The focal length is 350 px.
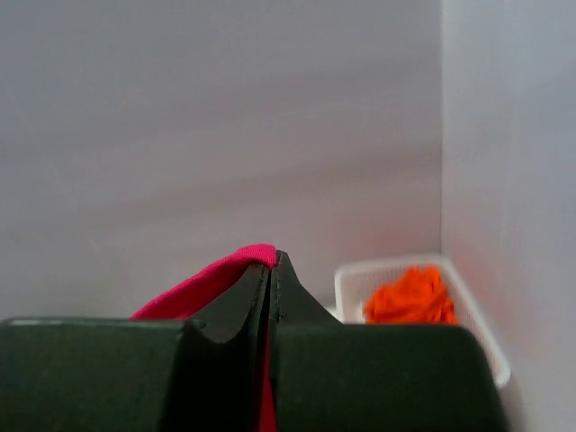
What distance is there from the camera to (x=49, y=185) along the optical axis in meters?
0.76

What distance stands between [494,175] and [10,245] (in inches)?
40.76

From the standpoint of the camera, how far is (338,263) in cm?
86.6

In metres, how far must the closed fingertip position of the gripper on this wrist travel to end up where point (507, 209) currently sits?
0.48

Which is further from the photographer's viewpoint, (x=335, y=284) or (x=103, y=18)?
(x=335, y=284)

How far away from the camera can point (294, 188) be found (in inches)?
30.20

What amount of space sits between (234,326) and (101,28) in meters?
0.73

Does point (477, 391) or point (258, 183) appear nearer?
point (477, 391)

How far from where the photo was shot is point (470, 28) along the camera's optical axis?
0.52 meters

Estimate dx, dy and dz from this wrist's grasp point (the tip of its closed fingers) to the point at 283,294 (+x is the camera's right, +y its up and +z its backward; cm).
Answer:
(0.5, -0.3, 5.3)

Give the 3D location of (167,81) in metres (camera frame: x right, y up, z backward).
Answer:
(-0.226, 0.263, -0.658)

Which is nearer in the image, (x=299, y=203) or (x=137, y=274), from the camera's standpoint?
(x=299, y=203)

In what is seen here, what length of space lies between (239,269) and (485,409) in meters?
0.12

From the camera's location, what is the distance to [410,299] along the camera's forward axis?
744 mm

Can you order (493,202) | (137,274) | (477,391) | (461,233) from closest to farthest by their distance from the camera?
(477,391) → (493,202) → (461,233) → (137,274)

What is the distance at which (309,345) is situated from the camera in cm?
3.2

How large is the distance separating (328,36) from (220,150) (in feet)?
0.98

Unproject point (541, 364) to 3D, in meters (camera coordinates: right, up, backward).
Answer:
(0.354, -0.201, -0.488)

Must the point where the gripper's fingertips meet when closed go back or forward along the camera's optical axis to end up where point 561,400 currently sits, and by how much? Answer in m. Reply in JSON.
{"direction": "forward", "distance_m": 0.309}

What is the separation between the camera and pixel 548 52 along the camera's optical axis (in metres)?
0.37

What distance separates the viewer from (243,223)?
0.81 meters

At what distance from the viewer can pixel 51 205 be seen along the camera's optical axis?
0.79 metres

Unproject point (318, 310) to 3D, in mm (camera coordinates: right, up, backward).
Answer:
(7, -22, -87)

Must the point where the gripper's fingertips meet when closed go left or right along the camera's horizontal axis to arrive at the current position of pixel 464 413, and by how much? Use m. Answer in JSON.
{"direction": "right", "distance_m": 0.021}

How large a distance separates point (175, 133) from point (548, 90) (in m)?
0.61

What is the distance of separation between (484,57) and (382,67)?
188 millimetres

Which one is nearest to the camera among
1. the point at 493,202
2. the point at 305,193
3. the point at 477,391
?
the point at 477,391
